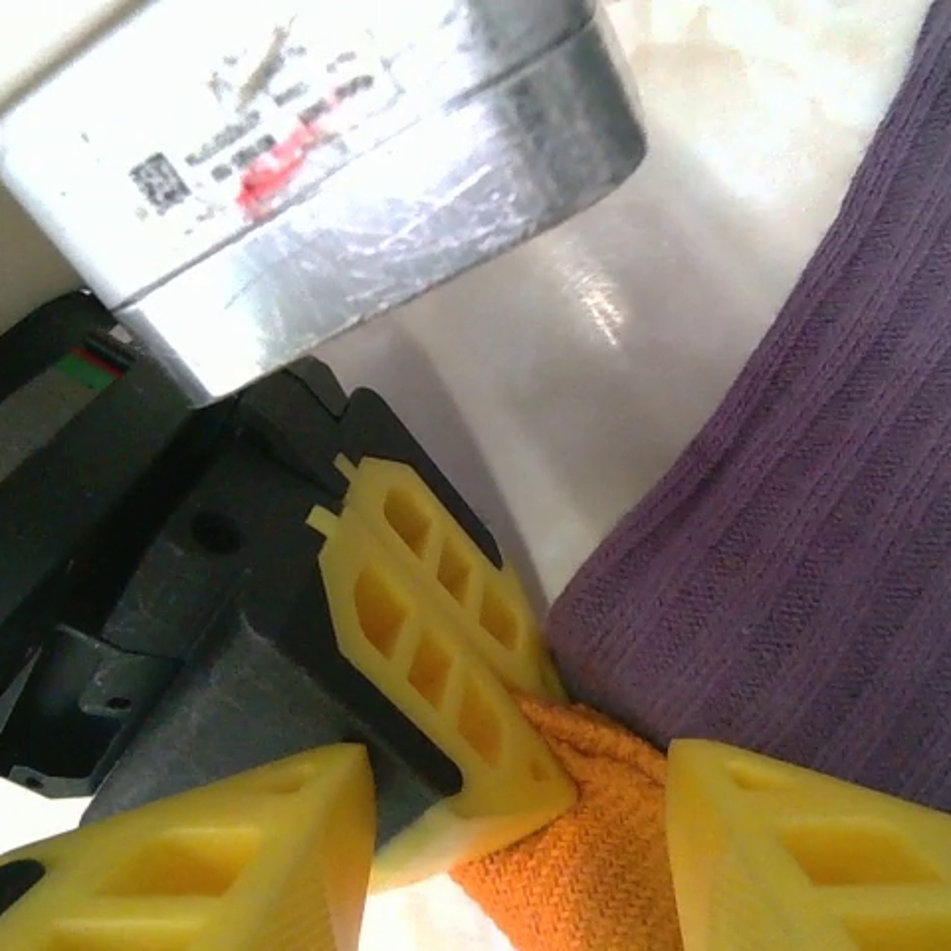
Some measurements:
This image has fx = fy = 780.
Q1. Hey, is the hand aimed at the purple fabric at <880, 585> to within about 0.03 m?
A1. no

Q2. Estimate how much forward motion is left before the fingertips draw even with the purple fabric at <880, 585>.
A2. 33 mm

